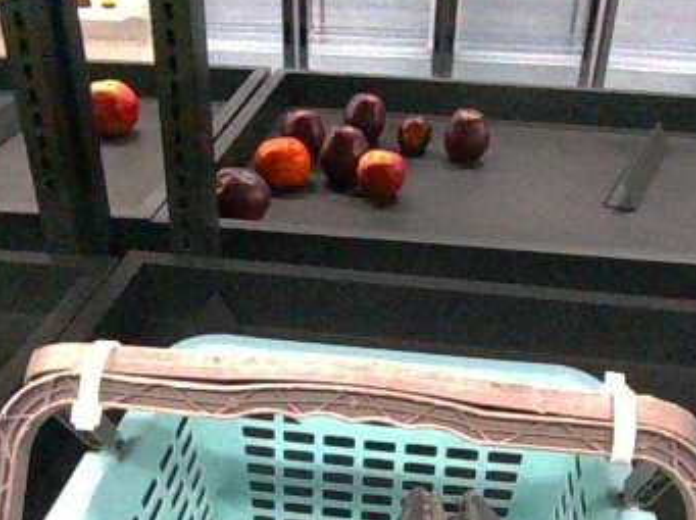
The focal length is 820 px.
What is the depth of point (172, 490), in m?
0.504
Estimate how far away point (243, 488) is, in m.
0.585
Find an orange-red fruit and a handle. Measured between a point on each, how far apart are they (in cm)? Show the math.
Orange-red fruit: pixel (280, 160), depth ≈ 132.9 cm
Handle: pixel (480, 408), depth ≈ 30.7 cm
Difference across the image ≈ 37.2 cm
Depth difference = 132.9 - 30.7 = 102.2 cm
Distance = √(difference across the image² + depth difference²) = √(37.2² + 102.2²) = 108.8 cm
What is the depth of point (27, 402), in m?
0.322
